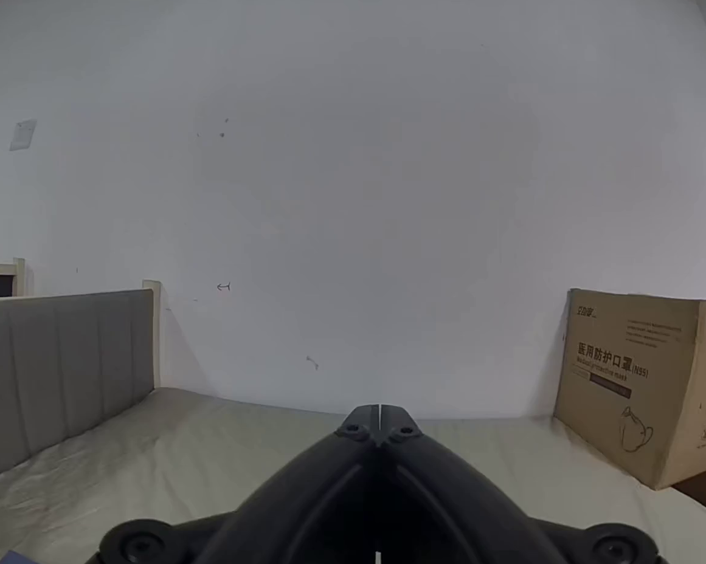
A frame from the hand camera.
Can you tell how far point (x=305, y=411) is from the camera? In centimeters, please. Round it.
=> Looks like 114 cm.
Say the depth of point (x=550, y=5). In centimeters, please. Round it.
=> 107 cm or so.
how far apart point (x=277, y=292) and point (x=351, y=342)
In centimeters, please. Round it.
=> I'd say 30 cm.
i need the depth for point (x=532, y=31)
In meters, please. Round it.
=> 1.09 m.
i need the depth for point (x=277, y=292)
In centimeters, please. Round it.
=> About 117 cm.
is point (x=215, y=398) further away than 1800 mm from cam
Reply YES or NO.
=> NO
